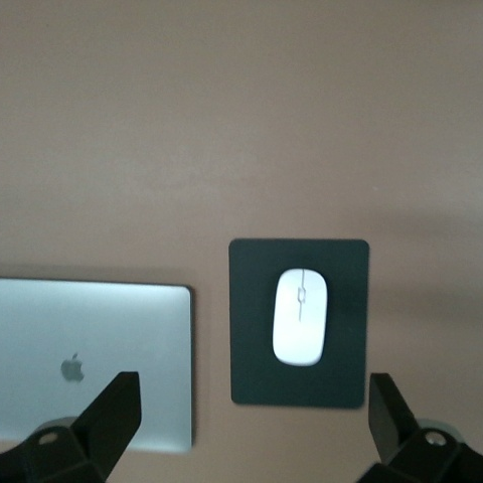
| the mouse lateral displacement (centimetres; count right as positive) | 4 |
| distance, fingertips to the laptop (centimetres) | 43 |
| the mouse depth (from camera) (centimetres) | 44 |
